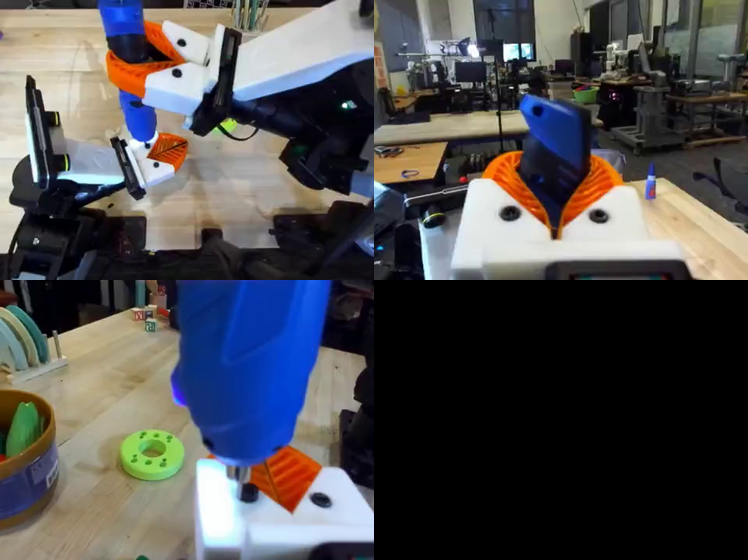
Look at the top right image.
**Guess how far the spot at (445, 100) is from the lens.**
~3.50 meters

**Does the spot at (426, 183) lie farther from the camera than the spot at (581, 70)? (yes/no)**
no

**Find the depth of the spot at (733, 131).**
~3.89 meters

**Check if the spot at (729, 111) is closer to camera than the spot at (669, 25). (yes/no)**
yes

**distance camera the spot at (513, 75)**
~4.87 meters

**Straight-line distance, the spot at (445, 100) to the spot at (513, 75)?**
~1.62 meters

